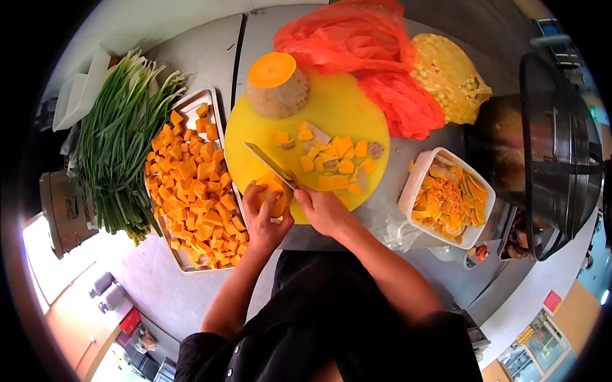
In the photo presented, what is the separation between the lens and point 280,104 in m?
0.370

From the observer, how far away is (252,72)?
1.013 ft

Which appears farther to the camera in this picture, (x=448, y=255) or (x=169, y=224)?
(x=448, y=255)

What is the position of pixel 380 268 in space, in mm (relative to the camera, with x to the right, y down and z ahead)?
(103, 113, 318)

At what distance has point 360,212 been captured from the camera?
561mm

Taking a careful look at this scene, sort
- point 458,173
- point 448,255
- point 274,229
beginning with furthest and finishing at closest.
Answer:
point 448,255 → point 458,173 → point 274,229

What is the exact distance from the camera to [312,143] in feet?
1.465

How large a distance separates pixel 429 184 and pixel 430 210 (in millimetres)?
68

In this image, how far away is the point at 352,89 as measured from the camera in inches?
16.48

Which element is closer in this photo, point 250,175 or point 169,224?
point 250,175

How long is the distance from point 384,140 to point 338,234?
0.882 feet

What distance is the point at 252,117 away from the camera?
421 millimetres

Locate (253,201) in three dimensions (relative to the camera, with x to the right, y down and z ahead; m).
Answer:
(-0.130, -0.004, 0.363)

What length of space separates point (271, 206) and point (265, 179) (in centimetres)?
6.9

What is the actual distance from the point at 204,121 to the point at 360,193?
0.482 metres

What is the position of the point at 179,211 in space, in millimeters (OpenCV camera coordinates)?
(-428, 23, 479)

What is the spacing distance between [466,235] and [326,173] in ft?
1.675

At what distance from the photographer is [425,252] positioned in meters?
1.409

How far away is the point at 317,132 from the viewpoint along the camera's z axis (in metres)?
0.440

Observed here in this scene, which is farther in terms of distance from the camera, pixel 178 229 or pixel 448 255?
pixel 448 255

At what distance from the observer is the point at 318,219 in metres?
0.358

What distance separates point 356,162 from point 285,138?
18.1cm

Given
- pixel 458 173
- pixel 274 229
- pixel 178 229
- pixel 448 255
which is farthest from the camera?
pixel 448 255
